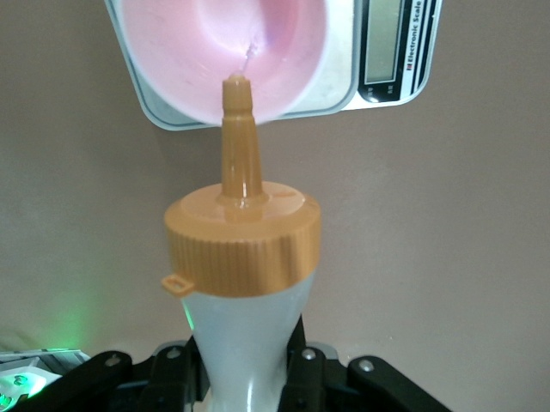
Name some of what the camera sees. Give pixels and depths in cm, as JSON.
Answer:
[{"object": "orange nozzle", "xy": [239, 138], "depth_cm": 13.6}, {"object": "pink cup", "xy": [284, 60], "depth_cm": 17.2}, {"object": "whitish bottle", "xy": [245, 339], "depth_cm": 10.4}]

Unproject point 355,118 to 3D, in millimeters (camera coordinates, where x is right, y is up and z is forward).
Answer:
(63, 73, 269)

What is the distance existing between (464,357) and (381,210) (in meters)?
0.333

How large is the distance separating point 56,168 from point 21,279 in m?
0.174

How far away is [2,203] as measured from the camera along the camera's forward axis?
0.311 meters

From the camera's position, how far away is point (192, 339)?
0.425 feet

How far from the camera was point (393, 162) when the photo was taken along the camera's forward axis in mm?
295

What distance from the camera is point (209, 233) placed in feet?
0.313

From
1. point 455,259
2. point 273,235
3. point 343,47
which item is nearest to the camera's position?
point 273,235

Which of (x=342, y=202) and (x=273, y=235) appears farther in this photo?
(x=342, y=202)

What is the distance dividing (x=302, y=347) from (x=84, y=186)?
0.268 m

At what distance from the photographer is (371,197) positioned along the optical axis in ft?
1.039

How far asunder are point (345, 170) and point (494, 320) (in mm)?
328

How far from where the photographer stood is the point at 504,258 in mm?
371

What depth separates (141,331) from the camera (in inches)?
17.33

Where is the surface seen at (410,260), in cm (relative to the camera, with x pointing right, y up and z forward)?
(14.8, -5.9, 36.9)

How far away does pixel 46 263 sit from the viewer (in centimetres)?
36.1

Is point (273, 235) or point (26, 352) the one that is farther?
point (26, 352)
